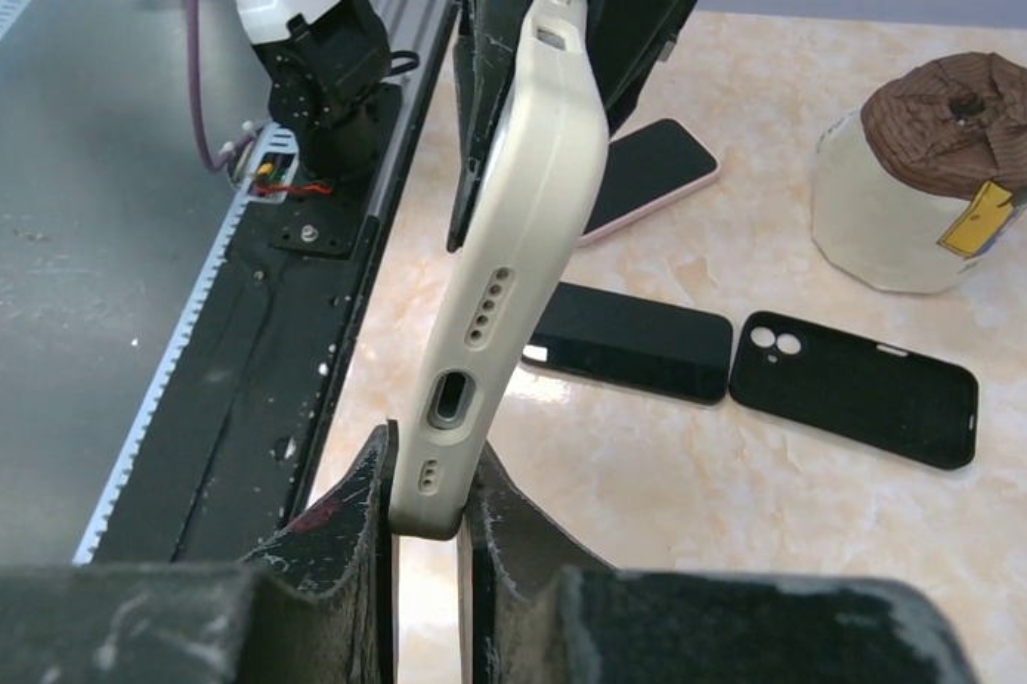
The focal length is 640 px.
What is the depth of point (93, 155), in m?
0.588
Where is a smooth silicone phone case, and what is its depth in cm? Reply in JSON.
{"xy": [548, 154], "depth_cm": 7.7}
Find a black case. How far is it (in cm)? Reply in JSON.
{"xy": [887, 398], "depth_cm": 42.7}
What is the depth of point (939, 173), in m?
0.379
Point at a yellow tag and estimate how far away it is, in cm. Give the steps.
Location: (974, 229)
Edges: (957, 253), (1006, 190)
Span in the image = √((1006 − 957)² + (253 − 190)²) = 80 px
Real span ≈ 4.9 cm
Distance = focal length × real span ÷ span in the image = 640 × 4.9 ÷ 80 = 39.2 cm
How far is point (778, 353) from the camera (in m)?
0.450
